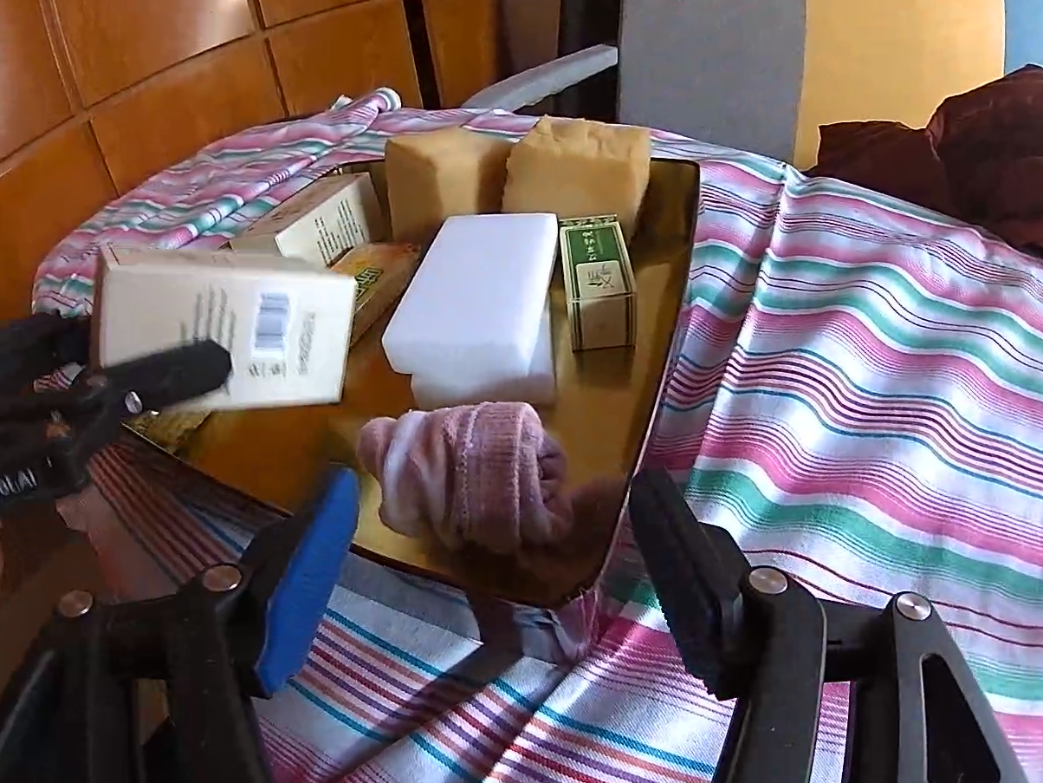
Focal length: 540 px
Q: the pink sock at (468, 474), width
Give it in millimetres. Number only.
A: 55
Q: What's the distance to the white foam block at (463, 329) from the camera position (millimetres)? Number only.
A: 206
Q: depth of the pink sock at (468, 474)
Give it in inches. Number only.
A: 5.7
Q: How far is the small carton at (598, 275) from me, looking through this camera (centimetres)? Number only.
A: 23.3
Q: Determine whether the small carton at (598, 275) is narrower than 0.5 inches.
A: No
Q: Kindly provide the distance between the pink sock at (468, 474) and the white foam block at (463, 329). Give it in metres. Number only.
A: 0.073
